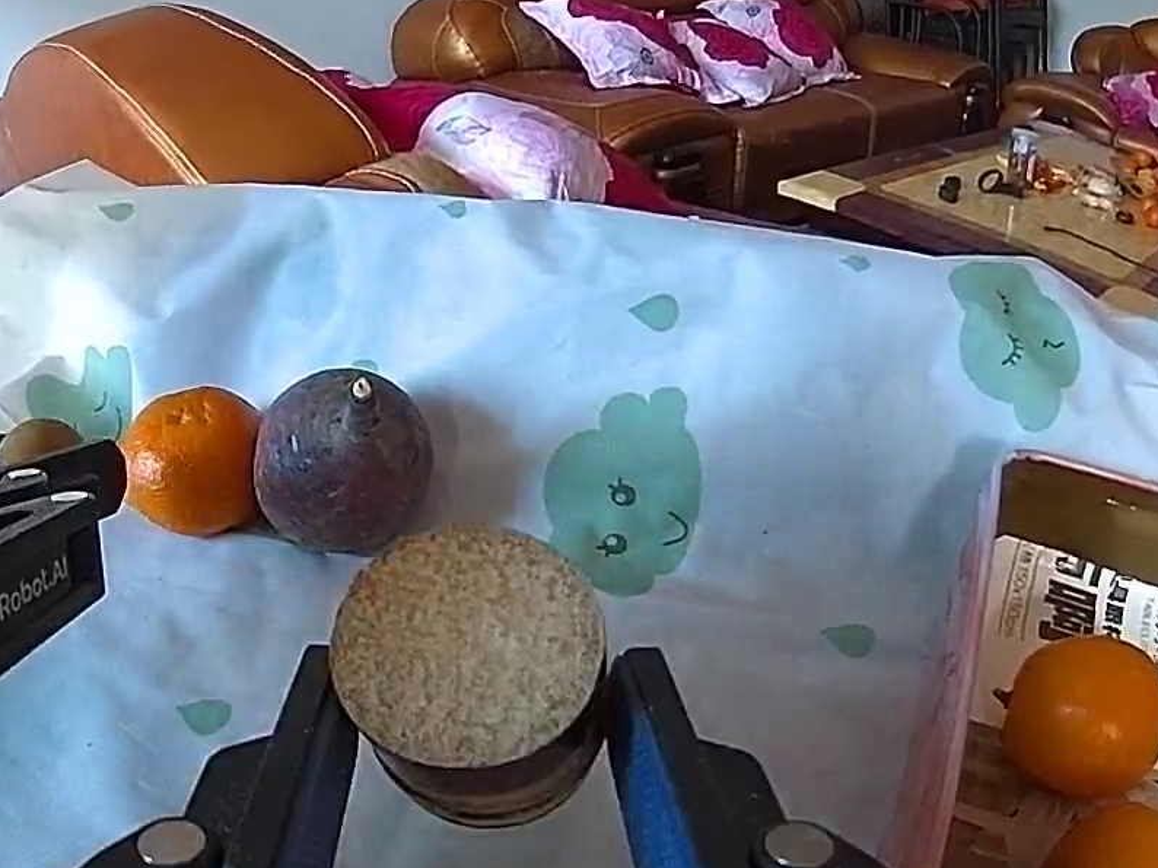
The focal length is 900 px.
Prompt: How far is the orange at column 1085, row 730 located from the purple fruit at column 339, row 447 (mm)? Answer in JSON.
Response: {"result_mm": 190}

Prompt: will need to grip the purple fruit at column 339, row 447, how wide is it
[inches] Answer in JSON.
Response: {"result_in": 1.9}

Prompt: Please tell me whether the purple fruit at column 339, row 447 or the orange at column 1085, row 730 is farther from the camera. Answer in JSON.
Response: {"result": "purple fruit"}

